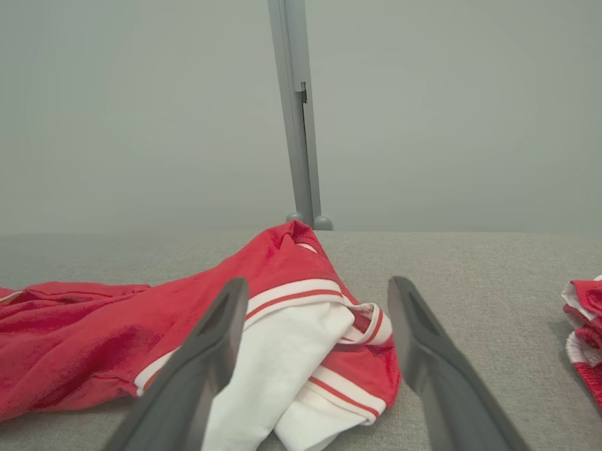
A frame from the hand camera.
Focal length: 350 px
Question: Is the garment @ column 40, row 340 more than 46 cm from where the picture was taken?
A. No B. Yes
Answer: A

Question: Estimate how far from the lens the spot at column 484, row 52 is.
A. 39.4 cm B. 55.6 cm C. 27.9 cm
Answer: B

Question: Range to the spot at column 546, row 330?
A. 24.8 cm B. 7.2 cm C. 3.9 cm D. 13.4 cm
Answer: A

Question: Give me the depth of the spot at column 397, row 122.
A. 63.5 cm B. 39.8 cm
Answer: A

